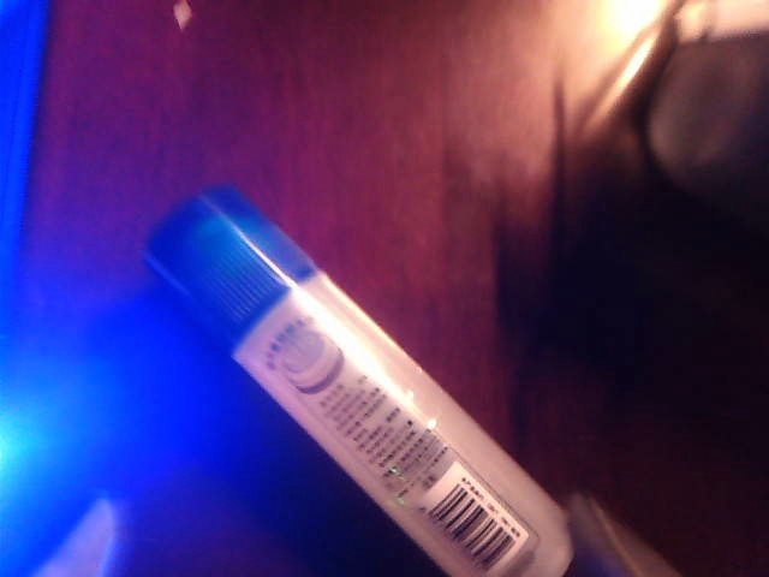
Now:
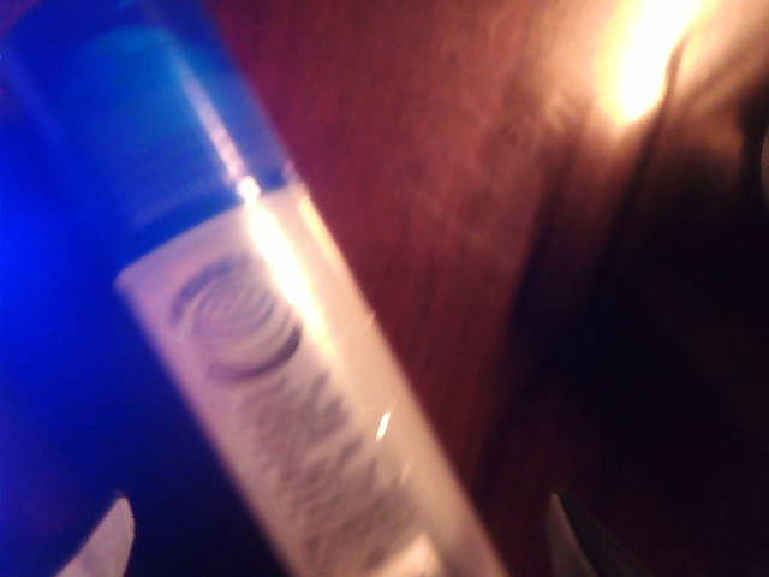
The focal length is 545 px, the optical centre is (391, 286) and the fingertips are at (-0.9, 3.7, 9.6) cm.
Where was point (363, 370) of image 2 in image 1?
[389, 368]
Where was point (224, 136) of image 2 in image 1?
[269, 257]
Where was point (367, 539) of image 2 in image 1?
[419, 467]
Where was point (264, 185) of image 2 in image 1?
[300, 278]
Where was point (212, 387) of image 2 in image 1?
[301, 400]
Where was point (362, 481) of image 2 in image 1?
[405, 431]
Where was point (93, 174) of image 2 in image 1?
[204, 302]
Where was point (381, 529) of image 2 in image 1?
[427, 459]
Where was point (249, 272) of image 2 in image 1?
[305, 327]
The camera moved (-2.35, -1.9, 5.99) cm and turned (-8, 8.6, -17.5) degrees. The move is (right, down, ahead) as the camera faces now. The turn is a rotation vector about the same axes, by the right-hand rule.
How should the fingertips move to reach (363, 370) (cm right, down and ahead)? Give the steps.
Same point in image 1: (389, 368)
Lens distortion: small
Without the rotation = (389, 368) rotated by (8, -8.6, 17.5) degrees = (295, 276)
Disparity in y = 276 − 370 = -94 px
Pixels from centre = 276 − 286 = -10 px
Depth = (focal length × move down − pixels from centre × move ahead) / disparity = (545 × (-1.9) − (-10) × 5.99) / (-94) = (-1035.5 − (-59.9)) / (-94) = -975.6 / (-94) = 10.4 cm
Right of the camera = (x − centre x) × depth / focal length = (363 − 391) × 10.4 / 545 = -0.5 cm
Down from the camera = (y − centre y) × depth / focal length = (370 − 286) × 10.4 / 545 = 1.6 cm
From the fingertips = (right, down, depth) − fingertips = (-0.5, 1.6, 10.4) − (-0.9, 3.7, 9.6) = (0.4, -2.1, 0.8) cm
Between the fingers? no
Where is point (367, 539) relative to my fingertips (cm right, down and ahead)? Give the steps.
Same point in image 1: (419, 467)
Lens distortion: small
Without the rotation = (419, 467) rotated by (8, -8.6, 17.5) degrees = (295, 376)
Disparity in y = 376 − 539 = -163 px
Pixels from centre = 376 − 286 = 90 px
Depth = (focal length × move down − pixels from centre × move ahead) / disparity = (545 × (-1.9) − 90 × 5.99) / (-163) = (-1035.5 − 539.1) / (-163) = -1574.6 / (-163) = 9.7 cm
Right of the camera = (x − centre x) × depth / focal length = (367 − 391) × 9.7 / 545 = -0.4 cm
Down from the camera = (y − centre y) × depth / focal length = (539 − 286) × 9.7 / 545 = 4.5 cm
From the fingertips = (right, down, depth) − fingertips = (-0.4, 4.5, 9.7) − (-0.9, 3.7, 9.6) = (0.5, 0.8, 0.1) cm
Between the fingers? yes
